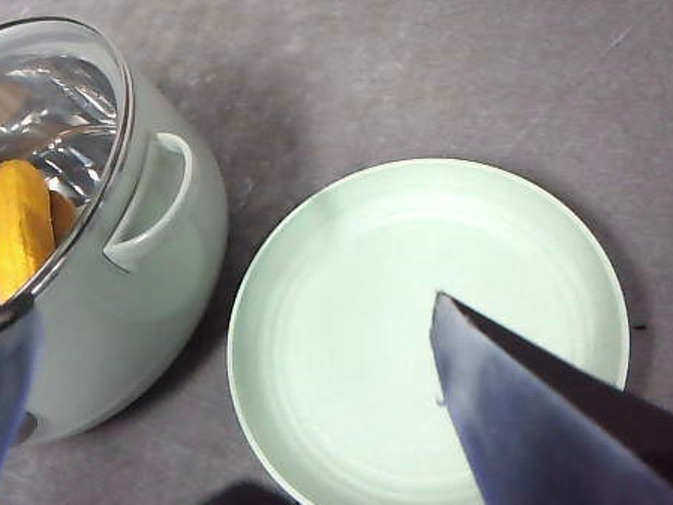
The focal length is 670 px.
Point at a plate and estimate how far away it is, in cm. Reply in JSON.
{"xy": [333, 376], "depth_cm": 37.0}
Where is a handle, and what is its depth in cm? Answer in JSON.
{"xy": [126, 252], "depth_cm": 32.9}
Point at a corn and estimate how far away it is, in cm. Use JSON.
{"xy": [17, 207], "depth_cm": 43.1}
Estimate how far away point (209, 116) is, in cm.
53.3
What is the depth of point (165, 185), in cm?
36.1
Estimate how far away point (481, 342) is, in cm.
10.9
